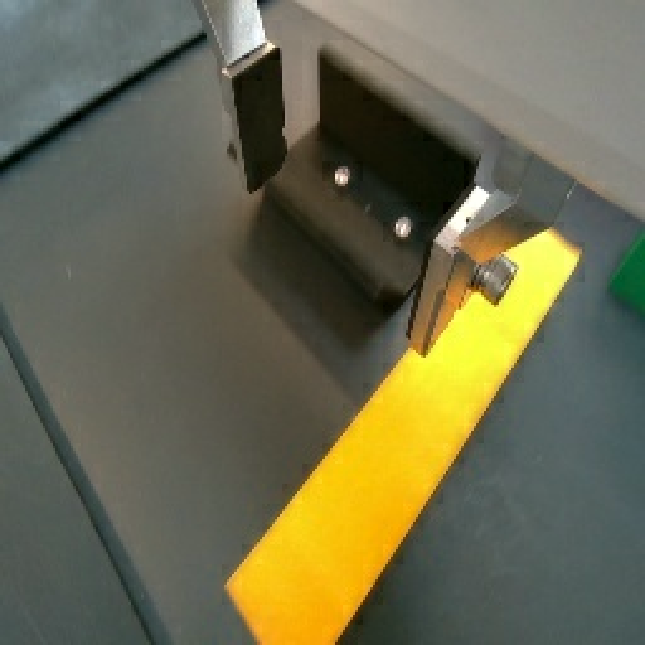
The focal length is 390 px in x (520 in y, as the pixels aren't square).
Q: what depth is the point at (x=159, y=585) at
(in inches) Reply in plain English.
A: The point at (x=159, y=585) is at a depth of 6.8 in.
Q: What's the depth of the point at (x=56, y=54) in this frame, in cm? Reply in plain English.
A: Seen from the camera, the point at (x=56, y=54) lies at a depth of 30.2 cm.
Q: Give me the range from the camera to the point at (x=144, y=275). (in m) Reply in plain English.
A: From the viewpoint of this photo, the point at (x=144, y=275) is 0.247 m away.
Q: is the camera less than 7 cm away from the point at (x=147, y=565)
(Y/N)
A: N
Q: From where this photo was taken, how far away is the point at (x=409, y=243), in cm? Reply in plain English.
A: Seen from the camera, the point at (x=409, y=243) lies at a depth of 24.2 cm.
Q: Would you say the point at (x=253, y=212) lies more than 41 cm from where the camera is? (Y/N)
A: N
